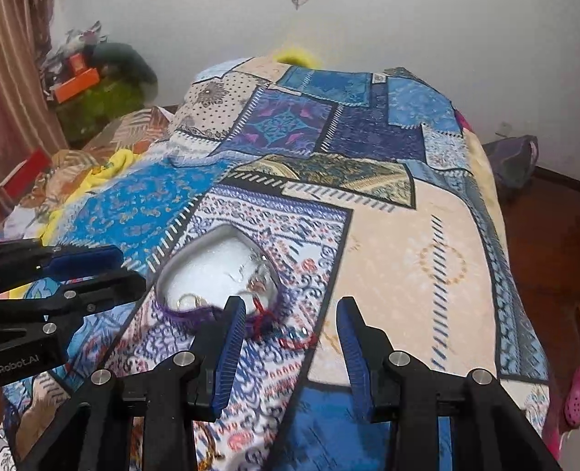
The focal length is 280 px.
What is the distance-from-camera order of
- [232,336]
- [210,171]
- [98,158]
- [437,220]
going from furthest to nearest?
[98,158]
[210,171]
[437,220]
[232,336]

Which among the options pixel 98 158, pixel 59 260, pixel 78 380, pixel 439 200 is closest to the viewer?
pixel 59 260

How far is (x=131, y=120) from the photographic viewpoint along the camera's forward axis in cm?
101.6

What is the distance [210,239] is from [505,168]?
1387 mm

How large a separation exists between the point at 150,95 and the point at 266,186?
1.784 m

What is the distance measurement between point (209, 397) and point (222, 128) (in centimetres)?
60.4

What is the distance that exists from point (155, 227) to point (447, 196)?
15.09 inches

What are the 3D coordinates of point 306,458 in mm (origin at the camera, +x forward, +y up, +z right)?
(133, -136, 10)

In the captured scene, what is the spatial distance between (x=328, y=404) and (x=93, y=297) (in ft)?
0.529

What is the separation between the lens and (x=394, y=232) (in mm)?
293

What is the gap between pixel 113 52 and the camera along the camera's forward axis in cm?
114.0

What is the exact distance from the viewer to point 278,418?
0.159 metres

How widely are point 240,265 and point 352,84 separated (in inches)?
27.03

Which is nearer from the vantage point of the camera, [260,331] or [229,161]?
[260,331]

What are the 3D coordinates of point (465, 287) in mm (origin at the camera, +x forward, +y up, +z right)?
(236, -50, 172)

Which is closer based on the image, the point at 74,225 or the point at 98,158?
the point at 74,225

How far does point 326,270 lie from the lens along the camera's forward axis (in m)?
0.260

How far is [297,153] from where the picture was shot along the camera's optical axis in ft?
1.621

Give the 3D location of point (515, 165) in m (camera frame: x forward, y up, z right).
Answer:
(1.024, 0.342, 1.102)

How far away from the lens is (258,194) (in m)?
0.332

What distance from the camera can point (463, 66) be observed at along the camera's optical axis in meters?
1.045

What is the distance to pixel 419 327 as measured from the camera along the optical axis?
21.2 centimetres

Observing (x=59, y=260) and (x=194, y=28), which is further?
(x=194, y=28)
